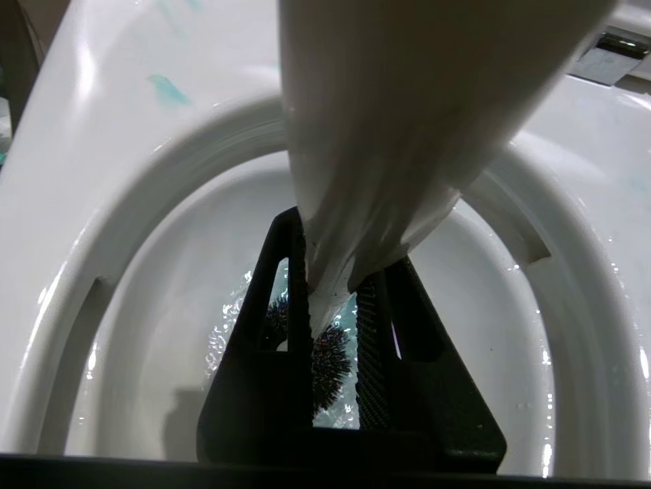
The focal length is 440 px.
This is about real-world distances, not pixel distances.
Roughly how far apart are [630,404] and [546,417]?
0.199 ft

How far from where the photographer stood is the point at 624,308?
0.24m

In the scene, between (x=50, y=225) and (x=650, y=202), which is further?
(x=650, y=202)

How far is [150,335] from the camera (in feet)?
0.92

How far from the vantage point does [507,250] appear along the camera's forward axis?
30.9 centimetres

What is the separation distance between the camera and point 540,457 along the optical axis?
275 mm

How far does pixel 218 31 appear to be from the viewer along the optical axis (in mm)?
234

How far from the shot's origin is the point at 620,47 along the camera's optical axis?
25.4cm

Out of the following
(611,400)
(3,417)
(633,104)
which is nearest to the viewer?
(3,417)

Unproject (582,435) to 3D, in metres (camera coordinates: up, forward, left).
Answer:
(-0.111, 0.264, -0.148)

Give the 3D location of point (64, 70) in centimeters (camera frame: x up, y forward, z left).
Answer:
(8.9, 21.0, 13.4)

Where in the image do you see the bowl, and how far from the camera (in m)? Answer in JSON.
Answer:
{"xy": [53, 203], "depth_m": 0.192}

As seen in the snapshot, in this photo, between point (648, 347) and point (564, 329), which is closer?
point (648, 347)

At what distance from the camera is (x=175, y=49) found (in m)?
0.23

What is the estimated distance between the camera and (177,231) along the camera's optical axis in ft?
0.91

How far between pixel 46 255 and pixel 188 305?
12.8cm

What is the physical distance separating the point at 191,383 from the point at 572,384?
24.6 centimetres
